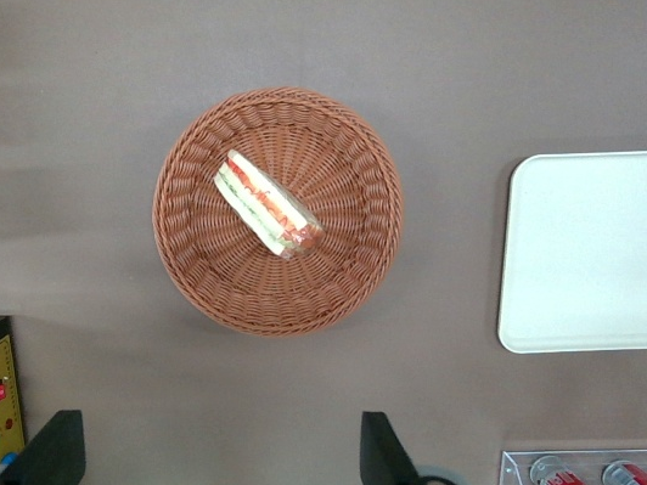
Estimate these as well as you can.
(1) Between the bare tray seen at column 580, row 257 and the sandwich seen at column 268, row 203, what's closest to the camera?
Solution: Going with the sandwich.
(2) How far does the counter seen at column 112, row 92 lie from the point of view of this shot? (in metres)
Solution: Maybe 0.574 metres.
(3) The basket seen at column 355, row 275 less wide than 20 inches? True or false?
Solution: true
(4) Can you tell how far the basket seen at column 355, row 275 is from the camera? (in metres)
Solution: 0.590 metres.
